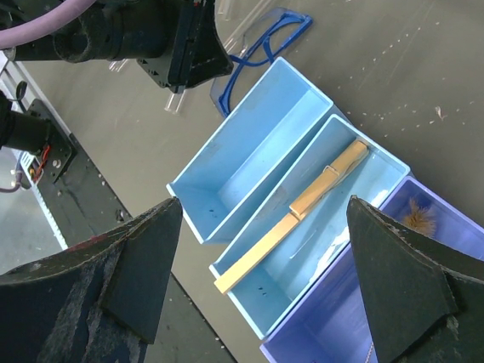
<question>Compared with the spot now at the image centre, does the wooden test-tube clamp near x=350, y=158 slip out of the picture later or earlier when the camera turns right?
A. earlier
B. later</question>
<answer>B</answer>
<question>If objects were handed over in order from the top of the image to the bottom, which of the wooden test-tube clamp near x=350, y=158 or the small brush near x=420, y=220 would be handed over first?
A. the wooden test-tube clamp
B. the small brush</question>
<answer>A</answer>
